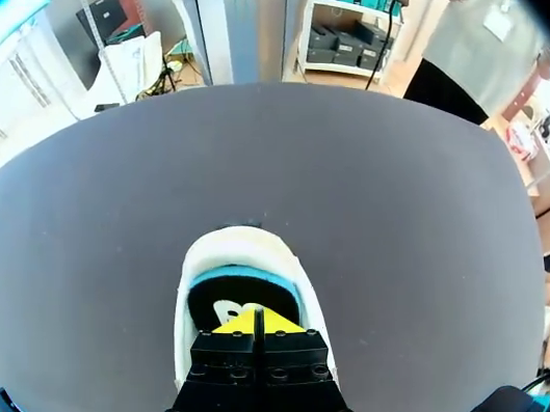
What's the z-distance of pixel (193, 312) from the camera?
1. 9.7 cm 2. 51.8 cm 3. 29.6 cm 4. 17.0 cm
1.

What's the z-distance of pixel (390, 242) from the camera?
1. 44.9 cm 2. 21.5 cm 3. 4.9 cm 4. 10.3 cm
2.

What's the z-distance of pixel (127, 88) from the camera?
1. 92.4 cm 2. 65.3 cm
1.

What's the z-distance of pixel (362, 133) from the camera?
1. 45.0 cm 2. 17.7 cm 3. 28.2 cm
3.

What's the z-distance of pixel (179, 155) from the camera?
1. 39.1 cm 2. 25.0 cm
2.

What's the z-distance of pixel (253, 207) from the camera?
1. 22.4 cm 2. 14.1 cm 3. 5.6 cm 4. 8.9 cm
1.

